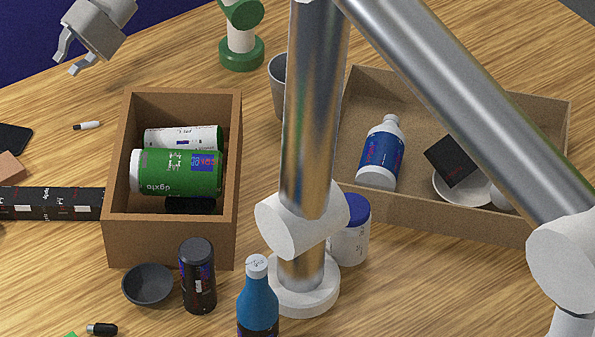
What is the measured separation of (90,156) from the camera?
6.078 feet

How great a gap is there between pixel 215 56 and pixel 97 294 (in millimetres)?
593

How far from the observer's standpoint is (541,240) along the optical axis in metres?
1.03

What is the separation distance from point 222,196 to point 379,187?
267 millimetres

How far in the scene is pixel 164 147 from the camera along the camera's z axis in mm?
1777

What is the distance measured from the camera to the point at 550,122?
1903mm

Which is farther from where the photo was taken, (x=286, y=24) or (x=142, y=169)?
(x=286, y=24)

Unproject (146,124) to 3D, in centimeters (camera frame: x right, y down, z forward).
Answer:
(-26.5, -7.7, 184.9)

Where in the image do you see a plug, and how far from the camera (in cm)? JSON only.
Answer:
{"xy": [102, 329], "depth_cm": 158.1}

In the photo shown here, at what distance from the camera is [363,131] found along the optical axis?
1901mm

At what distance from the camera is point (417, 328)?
1613 mm

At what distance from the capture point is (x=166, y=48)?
2.05 meters

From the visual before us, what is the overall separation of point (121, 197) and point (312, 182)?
41.7cm

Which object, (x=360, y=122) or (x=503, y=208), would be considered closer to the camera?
(x=503, y=208)

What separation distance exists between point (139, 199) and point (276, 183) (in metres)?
0.23

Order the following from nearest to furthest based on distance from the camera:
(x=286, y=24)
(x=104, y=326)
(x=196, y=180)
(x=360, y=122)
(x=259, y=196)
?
(x=104, y=326) → (x=196, y=180) → (x=259, y=196) → (x=360, y=122) → (x=286, y=24)

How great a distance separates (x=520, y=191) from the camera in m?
1.04

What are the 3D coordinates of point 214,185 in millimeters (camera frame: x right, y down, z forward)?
(-134, 28, 1687)

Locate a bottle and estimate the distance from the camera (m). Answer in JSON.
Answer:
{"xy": [382, 156], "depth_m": 1.764}
